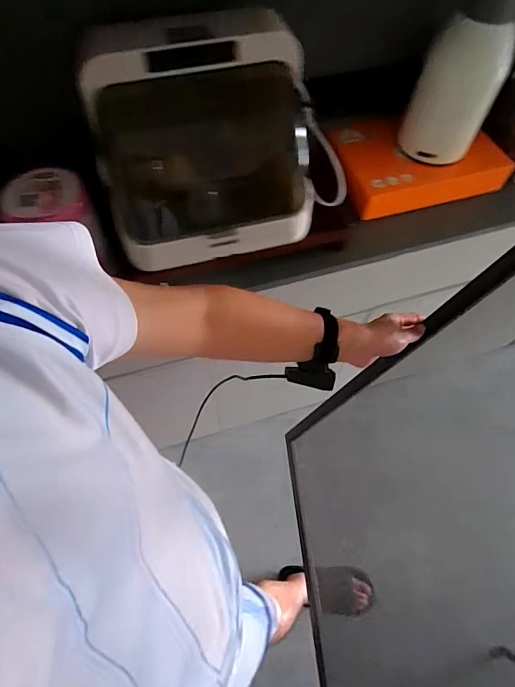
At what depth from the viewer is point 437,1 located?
0.620m

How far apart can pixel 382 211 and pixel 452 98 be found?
0.732 ft

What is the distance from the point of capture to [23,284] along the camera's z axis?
23.9cm

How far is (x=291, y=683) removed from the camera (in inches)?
48.27

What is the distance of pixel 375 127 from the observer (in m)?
0.783

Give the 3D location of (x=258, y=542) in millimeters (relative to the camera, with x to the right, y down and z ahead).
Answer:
(1, 652, 1403)

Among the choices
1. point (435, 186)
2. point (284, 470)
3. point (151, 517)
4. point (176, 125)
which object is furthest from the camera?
point (284, 470)

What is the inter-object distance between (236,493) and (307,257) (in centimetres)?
101.0

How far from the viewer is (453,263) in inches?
33.64

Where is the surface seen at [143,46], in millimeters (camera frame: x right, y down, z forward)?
(-144, -373, 455)

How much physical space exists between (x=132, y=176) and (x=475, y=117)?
61.7 centimetres

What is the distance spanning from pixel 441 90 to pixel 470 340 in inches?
42.32

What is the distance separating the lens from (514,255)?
19.14 inches

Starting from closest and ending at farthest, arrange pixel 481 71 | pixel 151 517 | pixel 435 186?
1. pixel 151 517
2. pixel 481 71
3. pixel 435 186

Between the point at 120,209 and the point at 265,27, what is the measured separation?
0.341 m

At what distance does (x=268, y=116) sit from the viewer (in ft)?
1.832

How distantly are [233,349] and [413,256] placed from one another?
490 mm

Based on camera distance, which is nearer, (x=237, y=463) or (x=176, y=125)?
(x=176, y=125)

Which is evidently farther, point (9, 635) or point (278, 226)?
point (278, 226)

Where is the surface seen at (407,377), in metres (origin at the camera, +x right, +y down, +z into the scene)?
(0.593, 0.126, 1.614)

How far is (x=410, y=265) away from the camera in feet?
2.669

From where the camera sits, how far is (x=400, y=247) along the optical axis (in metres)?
0.770

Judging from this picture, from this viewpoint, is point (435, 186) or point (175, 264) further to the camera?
point (435, 186)
